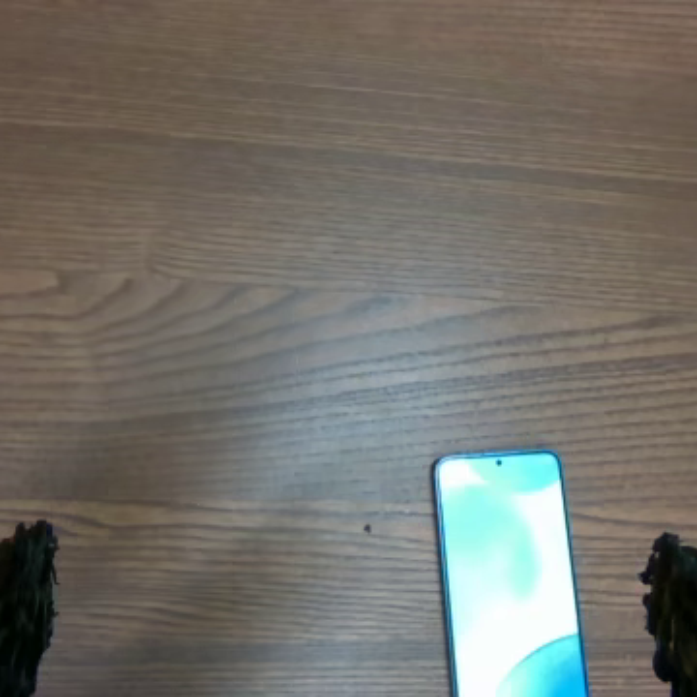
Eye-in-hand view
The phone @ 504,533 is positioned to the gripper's right.
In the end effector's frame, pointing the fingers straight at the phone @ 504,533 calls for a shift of 3.2 in to the right and 6.8 in down.
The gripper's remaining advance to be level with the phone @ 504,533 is 7.8 in.
